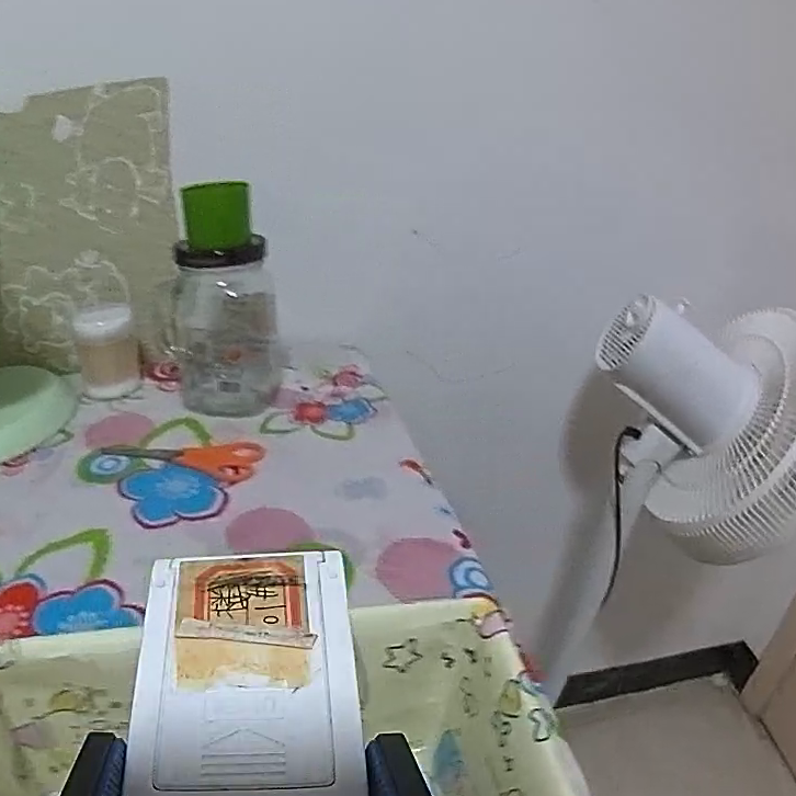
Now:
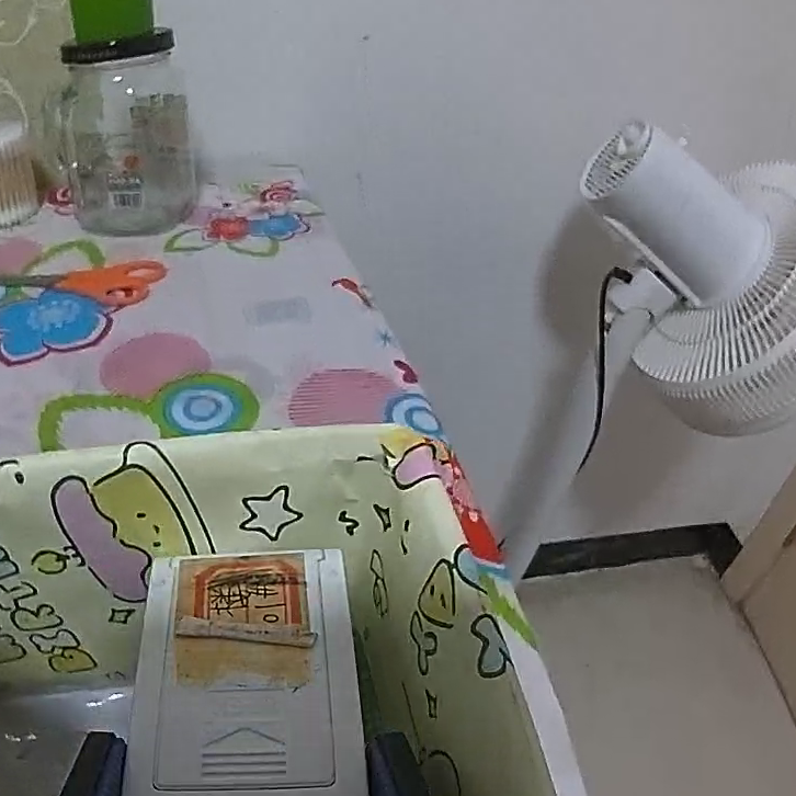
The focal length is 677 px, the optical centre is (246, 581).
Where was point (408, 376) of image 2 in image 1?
[464, 543]
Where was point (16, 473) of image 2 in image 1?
hidden
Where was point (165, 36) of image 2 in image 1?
[260, 246]
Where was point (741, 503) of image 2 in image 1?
[755, 622]
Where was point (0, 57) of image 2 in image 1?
[107, 242]
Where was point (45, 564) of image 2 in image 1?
hidden
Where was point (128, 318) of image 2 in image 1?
[241, 493]
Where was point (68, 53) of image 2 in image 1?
[181, 256]
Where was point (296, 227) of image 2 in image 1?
[366, 411]
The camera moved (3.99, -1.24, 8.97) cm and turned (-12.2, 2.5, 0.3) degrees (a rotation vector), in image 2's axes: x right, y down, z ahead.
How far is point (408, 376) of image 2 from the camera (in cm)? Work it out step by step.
Same point in image 1: (464, 543)
Lens distortion: too large to triangulate
Estimated depth ~ 30.8 cm
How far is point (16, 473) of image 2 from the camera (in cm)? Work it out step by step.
Same point in image 1: hidden, so can't triangulate
Estimated depth ~ 13.4 cm
